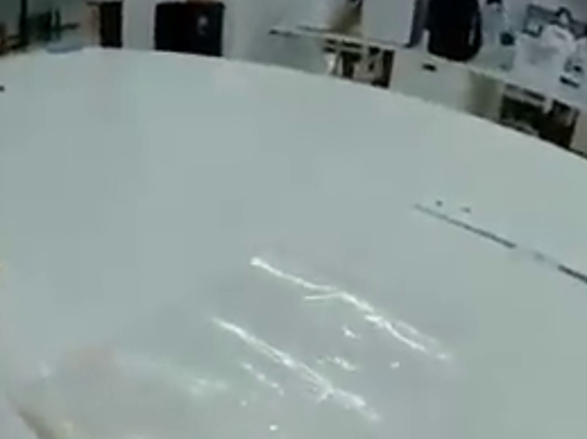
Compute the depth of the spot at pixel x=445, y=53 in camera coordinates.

around 226.4cm

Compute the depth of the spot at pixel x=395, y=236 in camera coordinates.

around 44.9cm

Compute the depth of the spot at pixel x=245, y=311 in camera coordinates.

around 32.5cm

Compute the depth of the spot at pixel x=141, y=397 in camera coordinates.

around 24.4cm

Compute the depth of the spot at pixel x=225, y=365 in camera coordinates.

around 27.6cm

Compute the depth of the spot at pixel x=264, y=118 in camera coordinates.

around 77.1cm

